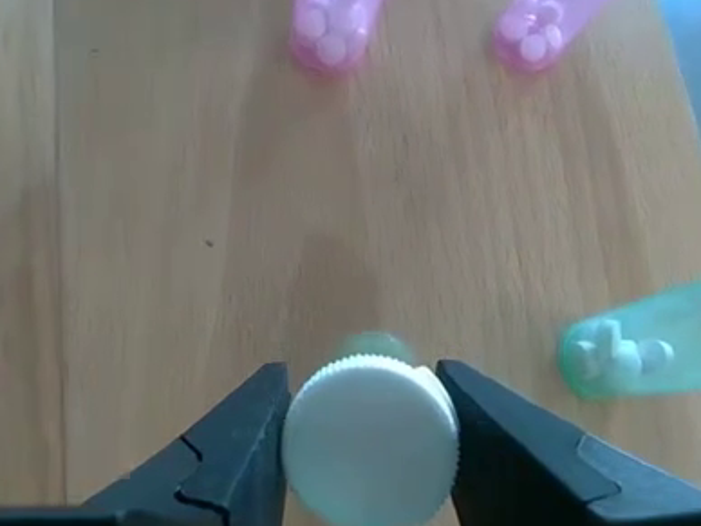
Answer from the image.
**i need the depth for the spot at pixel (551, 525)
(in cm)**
approximately 6.6 centimetres

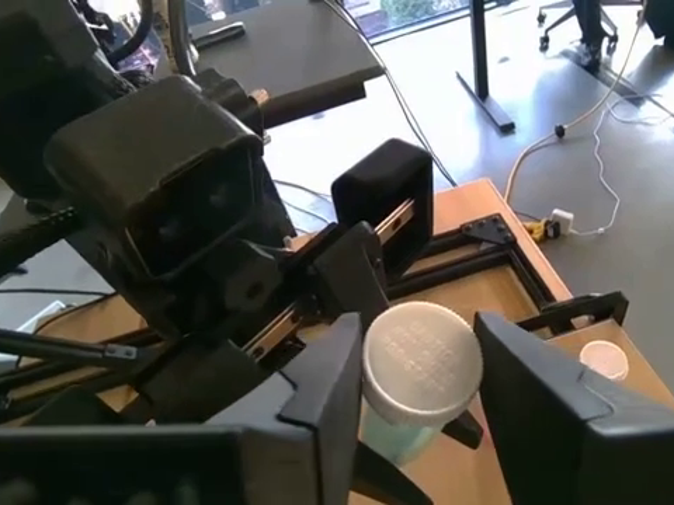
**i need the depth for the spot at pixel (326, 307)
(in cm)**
approximately 16.6 centimetres

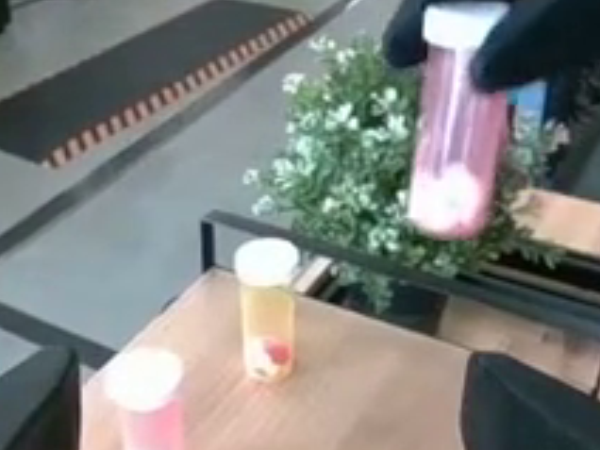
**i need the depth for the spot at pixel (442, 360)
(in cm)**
approximately 42.3 centimetres

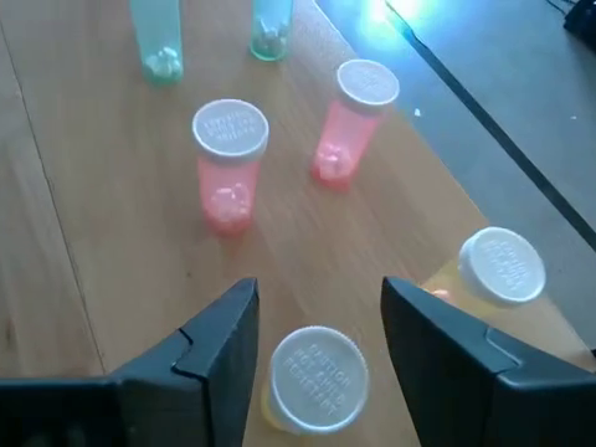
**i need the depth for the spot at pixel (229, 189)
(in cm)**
approximately 15.4 centimetres

